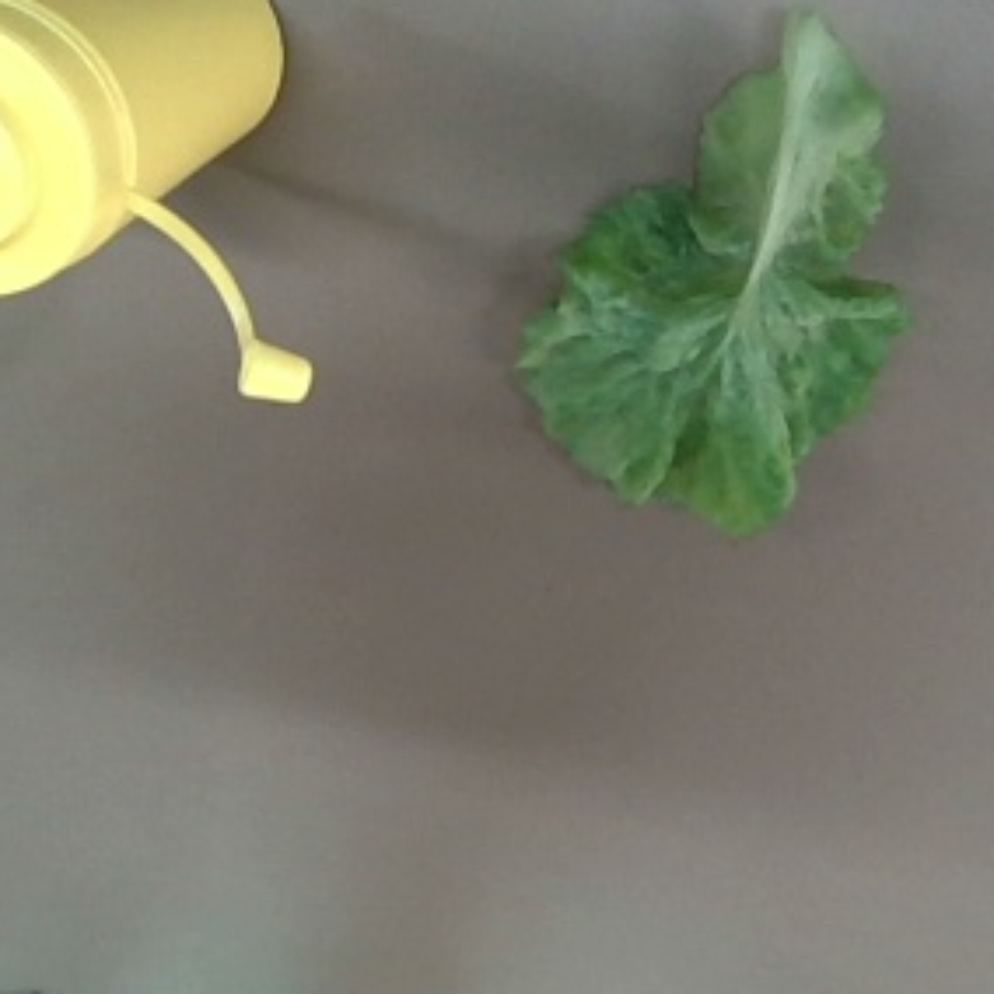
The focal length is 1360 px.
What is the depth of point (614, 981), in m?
0.61
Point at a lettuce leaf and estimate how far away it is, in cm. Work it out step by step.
Pixel: (708, 341)
Edge pixels: (587, 467), (879, 170)
Apparent span = sqrt((879 - 587)^2 + (467 - 170)^2) = 417 px
Physical span ≈ 13.9 cm
Depth = focal length * physical span / apparent span = 1360 * 13.9 / 417 = 45.3 cm
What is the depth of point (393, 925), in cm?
60.2
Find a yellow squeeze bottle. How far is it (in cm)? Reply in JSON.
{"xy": [26, 113], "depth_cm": 27.9}
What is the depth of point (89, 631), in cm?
53.8
